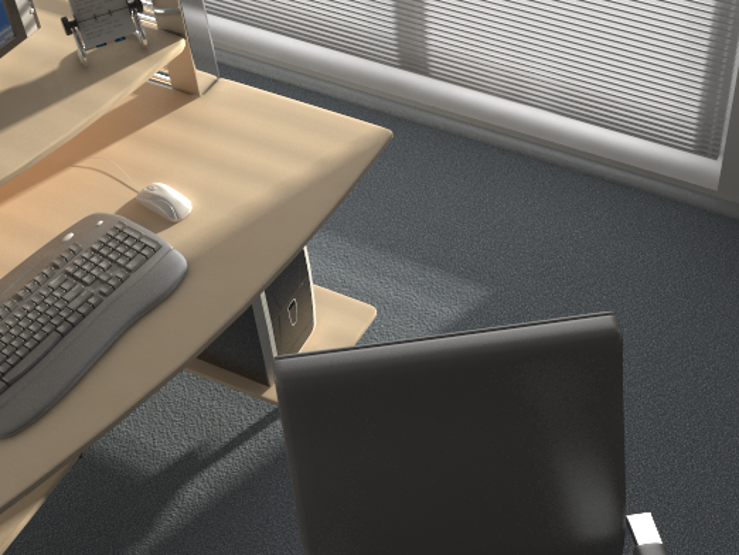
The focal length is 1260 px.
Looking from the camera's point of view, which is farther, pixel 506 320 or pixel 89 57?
pixel 506 320

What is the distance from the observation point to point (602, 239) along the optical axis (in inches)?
128

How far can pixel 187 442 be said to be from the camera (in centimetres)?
294

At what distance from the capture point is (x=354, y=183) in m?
2.42

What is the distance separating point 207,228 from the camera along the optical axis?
7.75ft

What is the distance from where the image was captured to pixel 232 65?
12.6 feet

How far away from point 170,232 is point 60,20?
55 cm

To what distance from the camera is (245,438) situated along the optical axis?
2933 millimetres

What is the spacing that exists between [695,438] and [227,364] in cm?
107

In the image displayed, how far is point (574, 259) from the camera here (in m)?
3.21

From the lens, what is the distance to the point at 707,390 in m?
2.92

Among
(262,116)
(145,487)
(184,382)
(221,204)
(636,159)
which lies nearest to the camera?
(221,204)

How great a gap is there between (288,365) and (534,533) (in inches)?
18.3

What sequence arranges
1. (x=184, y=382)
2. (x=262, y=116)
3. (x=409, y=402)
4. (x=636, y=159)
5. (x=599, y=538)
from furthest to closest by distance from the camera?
(x=636, y=159), (x=184, y=382), (x=262, y=116), (x=599, y=538), (x=409, y=402)

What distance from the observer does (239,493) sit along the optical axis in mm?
2837

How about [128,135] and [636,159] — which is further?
[636,159]

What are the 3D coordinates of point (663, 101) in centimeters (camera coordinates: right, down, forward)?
(77, -46, 323)

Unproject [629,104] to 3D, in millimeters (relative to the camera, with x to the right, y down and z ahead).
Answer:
(691, -461, 3288)

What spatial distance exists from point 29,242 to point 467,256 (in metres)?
1.25

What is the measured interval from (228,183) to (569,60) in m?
1.22

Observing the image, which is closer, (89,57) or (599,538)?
(599,538)

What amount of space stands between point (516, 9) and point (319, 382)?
179 cm

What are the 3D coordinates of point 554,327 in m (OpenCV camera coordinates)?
(0.26, 0.07, 1.74)
